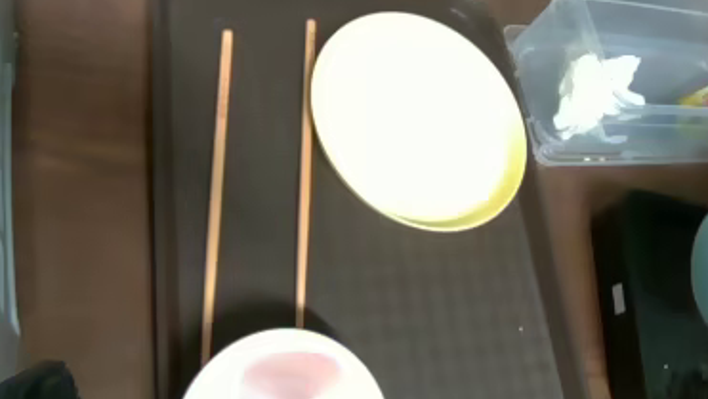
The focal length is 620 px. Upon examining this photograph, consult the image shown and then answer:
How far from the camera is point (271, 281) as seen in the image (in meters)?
0.40

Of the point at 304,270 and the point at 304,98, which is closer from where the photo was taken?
the point at 304,270

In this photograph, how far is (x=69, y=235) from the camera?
368 millimetres

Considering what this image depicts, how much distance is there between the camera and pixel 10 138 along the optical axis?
14.67 inches

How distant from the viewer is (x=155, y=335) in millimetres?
368

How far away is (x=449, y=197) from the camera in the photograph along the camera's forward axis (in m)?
0.47

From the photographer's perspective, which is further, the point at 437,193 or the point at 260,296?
the point at 437,193

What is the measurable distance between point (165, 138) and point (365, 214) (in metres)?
0.15

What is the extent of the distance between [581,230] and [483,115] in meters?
0.13

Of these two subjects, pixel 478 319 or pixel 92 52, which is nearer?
pixel 92 52

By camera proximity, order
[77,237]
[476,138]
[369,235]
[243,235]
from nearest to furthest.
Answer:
1. [77,237]
2. [243,235]
3. [369,235]
4. [476,138]

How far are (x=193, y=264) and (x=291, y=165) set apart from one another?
3.81 inches

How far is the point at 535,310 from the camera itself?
47.5 centimetres

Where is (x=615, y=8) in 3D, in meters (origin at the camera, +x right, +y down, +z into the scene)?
(0.231, -0.169, 0.535)

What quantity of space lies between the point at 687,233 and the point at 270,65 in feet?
1.28

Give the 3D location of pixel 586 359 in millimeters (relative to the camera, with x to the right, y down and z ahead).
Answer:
(180, 124, 478)

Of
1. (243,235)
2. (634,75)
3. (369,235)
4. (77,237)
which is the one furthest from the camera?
(634,75)

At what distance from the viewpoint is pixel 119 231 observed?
0.38m

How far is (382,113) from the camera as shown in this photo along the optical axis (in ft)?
1.56

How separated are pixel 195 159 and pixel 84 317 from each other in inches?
4.64

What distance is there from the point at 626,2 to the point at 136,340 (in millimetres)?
478

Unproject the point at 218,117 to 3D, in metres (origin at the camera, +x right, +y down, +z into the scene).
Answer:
(-0.092, -0.056, 0.425)

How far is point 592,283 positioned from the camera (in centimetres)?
50.7
